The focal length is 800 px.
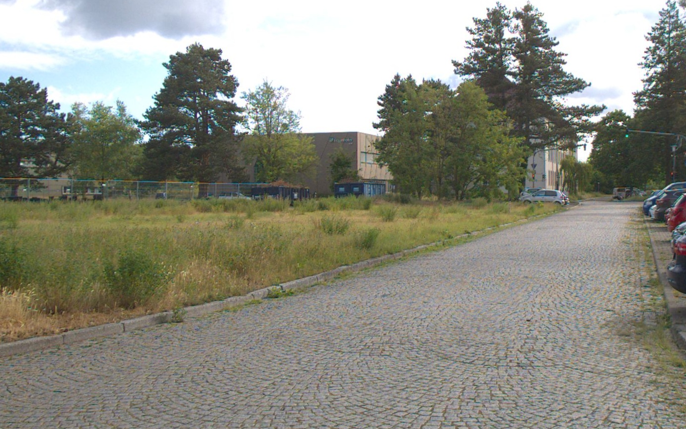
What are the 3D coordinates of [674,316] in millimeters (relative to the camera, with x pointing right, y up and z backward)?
(4316, -1267, -10244)

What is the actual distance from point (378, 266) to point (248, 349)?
986 cm

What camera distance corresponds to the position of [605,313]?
10371 millimetres

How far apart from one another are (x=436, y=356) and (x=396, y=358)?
404 mm

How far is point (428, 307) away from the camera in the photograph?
10.7 m

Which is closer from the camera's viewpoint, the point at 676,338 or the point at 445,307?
the point at 676,338

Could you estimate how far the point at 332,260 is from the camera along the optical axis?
16652 millimetres

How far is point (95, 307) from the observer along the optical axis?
413 inches

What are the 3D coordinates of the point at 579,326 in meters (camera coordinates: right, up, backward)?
(2.75, -1.25, -9.22)

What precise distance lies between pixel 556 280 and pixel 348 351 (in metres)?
6.93

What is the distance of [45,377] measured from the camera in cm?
706

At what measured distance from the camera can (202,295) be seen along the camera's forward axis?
11.6 metres

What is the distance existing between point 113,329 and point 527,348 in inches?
188

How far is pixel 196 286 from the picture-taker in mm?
11357

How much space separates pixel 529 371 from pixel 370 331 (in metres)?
2.35

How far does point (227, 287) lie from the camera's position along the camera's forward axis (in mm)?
12285

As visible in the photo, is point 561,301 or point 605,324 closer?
point 605,324

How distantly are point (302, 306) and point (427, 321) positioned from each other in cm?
242

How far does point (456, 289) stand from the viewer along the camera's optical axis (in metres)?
12.8

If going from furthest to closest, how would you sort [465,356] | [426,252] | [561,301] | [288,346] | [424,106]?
[424,106], [426,252], [561,301], [288,346], [465,356]

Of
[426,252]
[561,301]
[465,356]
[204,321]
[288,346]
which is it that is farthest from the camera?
[426,252]

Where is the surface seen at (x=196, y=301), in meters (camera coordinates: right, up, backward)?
(-2.00, -1.14, -11.21)

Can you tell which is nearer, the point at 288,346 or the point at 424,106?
the point at 288,346
